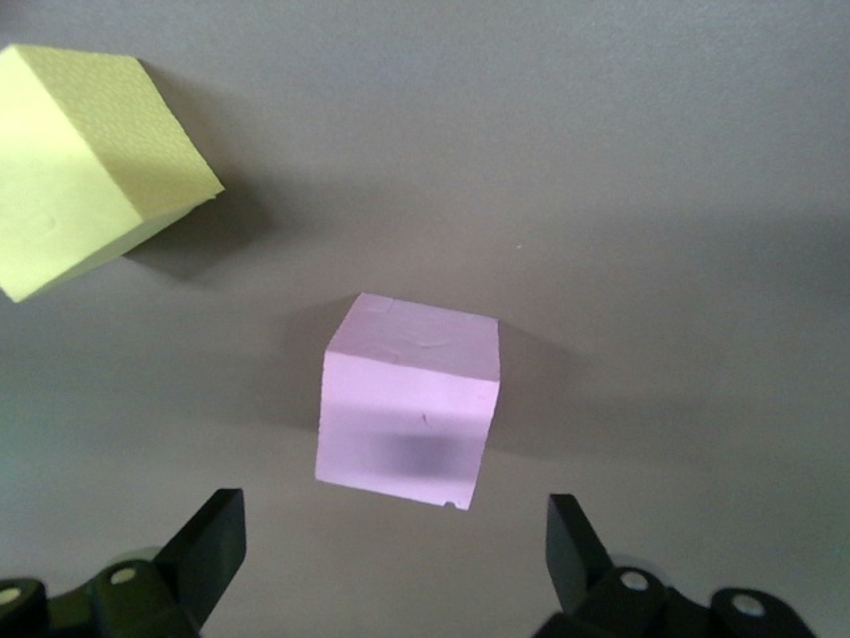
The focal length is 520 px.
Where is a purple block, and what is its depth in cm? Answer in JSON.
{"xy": [412, 368], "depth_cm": 17.5}
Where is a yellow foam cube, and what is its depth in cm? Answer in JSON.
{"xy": [101, 169], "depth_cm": 15.8}
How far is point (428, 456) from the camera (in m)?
0.187
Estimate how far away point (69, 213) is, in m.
0.164
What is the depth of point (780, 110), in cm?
18.9
